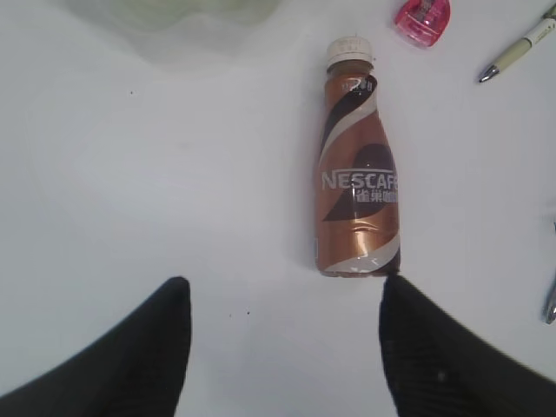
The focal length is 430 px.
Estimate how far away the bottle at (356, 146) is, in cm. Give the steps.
Real span ≈ 16.3 cm
Edges: (355, 36), (358, 276)
Apparent span = sqrt((358 - 355)^2 + (276 - 36)^2) = 240 px
Distance from the camera = focal length * real span / apparent span = 430 * 16.3 / 240 = 29.2 cm
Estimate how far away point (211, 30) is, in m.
0.320
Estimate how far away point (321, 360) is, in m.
0.314
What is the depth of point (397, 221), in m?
0.281
